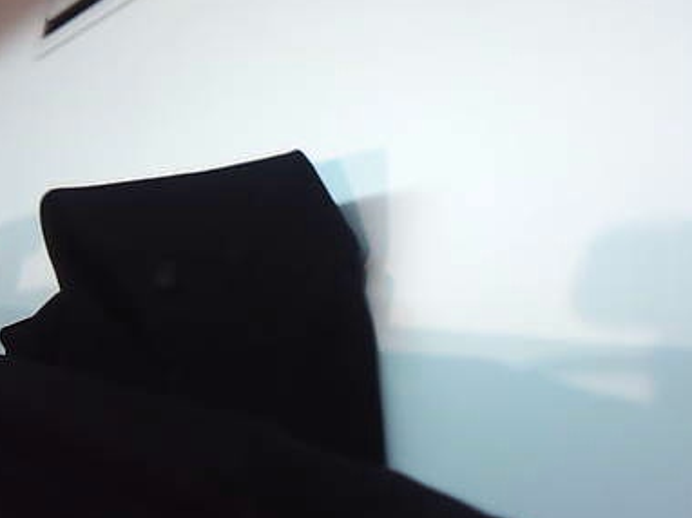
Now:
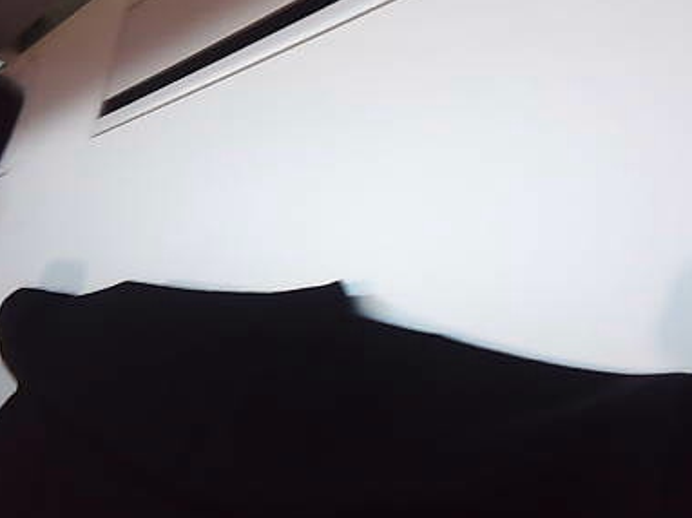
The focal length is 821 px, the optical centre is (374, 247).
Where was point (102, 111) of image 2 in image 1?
[46, 30]
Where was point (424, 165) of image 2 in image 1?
[421, 0]
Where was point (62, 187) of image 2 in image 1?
[8, 116]
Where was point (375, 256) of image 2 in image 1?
[374, 101]
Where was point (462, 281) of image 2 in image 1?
[476, 103]
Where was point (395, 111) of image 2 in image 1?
out of view
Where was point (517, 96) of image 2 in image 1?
out of view
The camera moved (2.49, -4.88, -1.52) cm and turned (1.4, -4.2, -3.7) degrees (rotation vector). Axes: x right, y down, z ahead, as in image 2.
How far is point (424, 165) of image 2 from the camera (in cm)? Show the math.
In image 1: (421, 0)
Lens distortion: small
With the camera's turn undone = (421, 0) rotated by (-1.4, 4.2, 3.7) degrees = (496, 25)
Parallax in y = 25 - 165 = -140 px
Pixels from centre = 25 - 247 = -222 px
Depth = (focal length × move down - pixels from centre × move ahead) / parallax = (821 × (-4.88) - (-222) × (-1.52)) / (-140) = (-4006.48 - 337.44) / (-140) = -4343.92 / (-140) = 31.0 cm
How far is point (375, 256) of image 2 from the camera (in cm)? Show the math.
In image 1: (374, 101)
Lens distortion: small
With the camera's turn undone = (374, 101) rotated by (-1.4, 4.2, 3.7) degrees = (443, 123)
Parallax in y = 123 - 256 = -133 px
Pixels from centre = 123 - 247 = -124 px
Depth = (focal length × move down - pixels from centre × move ahead) / parallax = (821 × (-4.88) - (-124) × (-1.52)) / (-133) = (-4006.48 - 188.48) / (-133) = -4194.96 / (-133) = 31.5 cm
